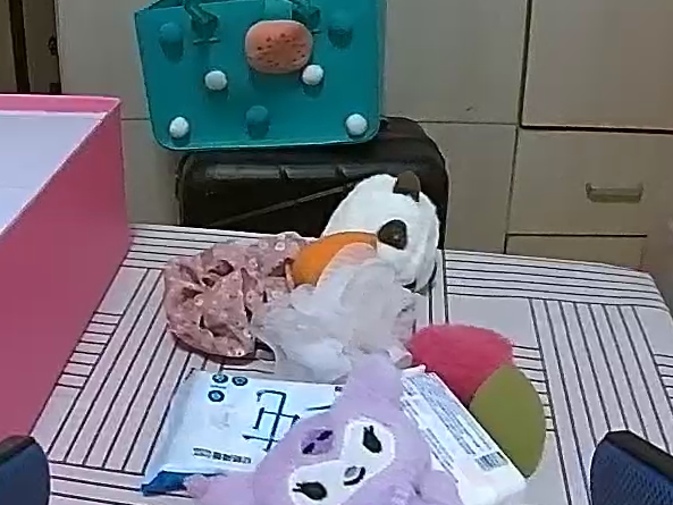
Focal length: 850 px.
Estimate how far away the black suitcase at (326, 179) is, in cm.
111.4
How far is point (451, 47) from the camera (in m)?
1.230
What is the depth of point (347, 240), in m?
0.487
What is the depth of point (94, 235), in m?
0.505
